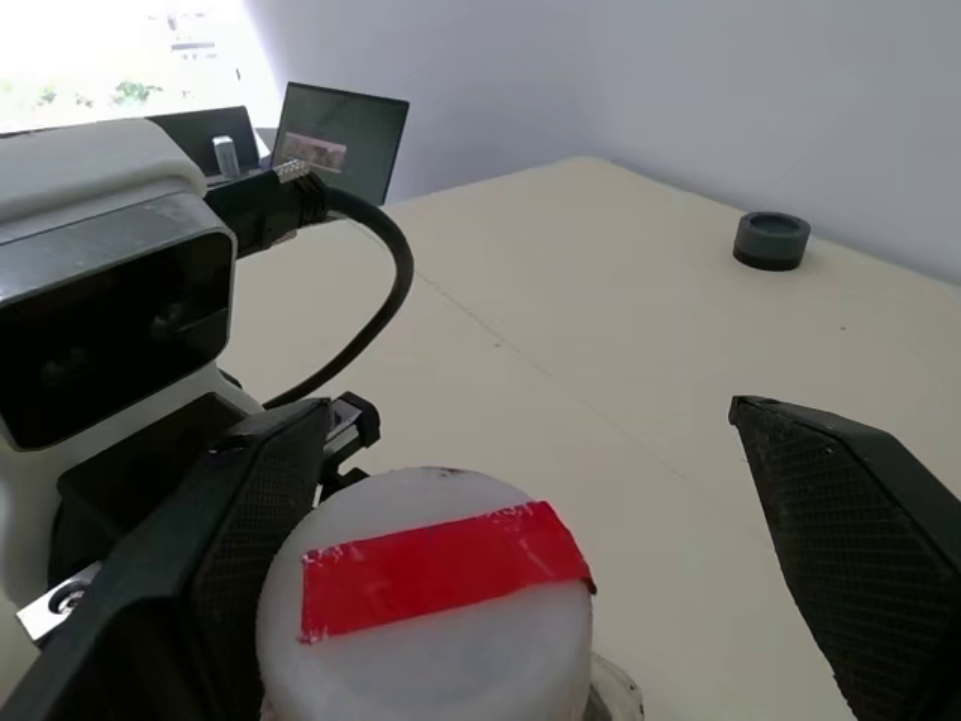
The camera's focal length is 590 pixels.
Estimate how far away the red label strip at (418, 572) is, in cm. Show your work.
Real size ≈ 3.5 cm
Opposite edges: (303, 593), (575, 545)
Size in pixels = √((575 − 303)² + (593 − 545)²) = 276 px
Depth = focal length × real size / size in pixels = 590 × 3.5 / 276 = 7.5 cm
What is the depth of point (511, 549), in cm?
7.5
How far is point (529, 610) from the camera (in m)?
0.07
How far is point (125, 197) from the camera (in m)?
0.10
